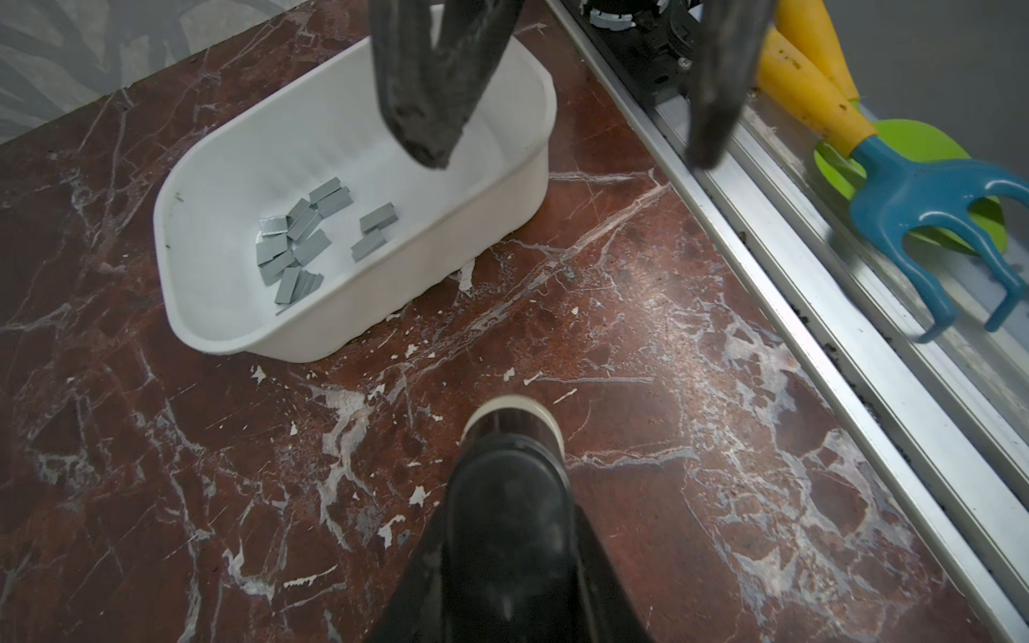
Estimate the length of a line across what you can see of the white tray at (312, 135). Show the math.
Physical size ≈ 16.5 cm
Edge pixels: (285, 87), (421, 292)
Size in pixels = sqrt((421 - 285)^2 + (292 - 87)^2) = 246 px
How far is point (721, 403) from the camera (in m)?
0.193
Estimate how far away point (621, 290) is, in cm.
22.5
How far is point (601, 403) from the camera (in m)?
0.204
